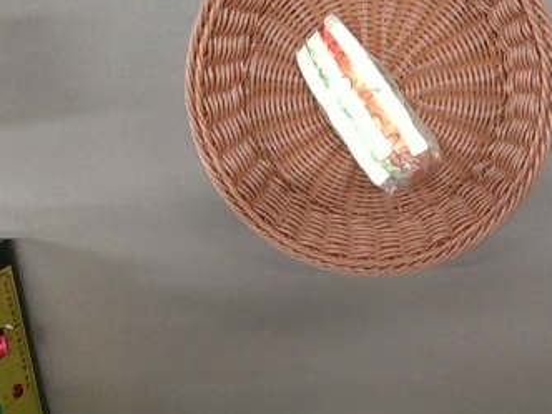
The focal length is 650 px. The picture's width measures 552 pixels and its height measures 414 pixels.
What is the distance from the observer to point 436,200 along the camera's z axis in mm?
551

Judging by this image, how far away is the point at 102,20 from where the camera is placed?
584mm

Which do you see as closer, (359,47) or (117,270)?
(359,47)

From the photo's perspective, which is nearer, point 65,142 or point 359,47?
point 359,47

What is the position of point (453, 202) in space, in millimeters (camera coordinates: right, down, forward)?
(152, -5, 543)

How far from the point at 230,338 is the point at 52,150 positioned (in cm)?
23.7

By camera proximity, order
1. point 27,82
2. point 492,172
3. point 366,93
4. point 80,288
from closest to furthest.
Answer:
point 366,93 → point 492,172 → point 27,82 → point 80,288

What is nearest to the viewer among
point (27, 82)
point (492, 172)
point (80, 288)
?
point (492, 172)

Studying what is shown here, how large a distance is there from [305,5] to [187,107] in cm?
13.6

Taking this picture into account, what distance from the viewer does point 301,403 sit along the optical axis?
646mm

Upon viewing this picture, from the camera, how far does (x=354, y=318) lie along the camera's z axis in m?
0.613

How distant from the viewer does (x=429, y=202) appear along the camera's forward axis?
55.3 centimetres

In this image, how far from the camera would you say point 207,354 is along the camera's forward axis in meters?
0.650

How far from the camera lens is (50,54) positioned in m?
0.599

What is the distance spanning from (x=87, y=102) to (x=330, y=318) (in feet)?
0.958

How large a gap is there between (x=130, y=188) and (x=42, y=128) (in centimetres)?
9.1

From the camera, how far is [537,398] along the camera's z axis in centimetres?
60.0

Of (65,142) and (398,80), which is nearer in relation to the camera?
(398,80)

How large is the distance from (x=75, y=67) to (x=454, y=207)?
0.348 m

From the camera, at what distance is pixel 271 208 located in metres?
0.562

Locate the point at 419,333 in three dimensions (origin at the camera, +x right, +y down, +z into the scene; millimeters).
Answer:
(139, 122, 605)

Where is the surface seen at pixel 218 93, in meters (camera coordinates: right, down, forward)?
(-0.045, -0.091, 0.547)

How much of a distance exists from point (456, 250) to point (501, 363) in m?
0.156
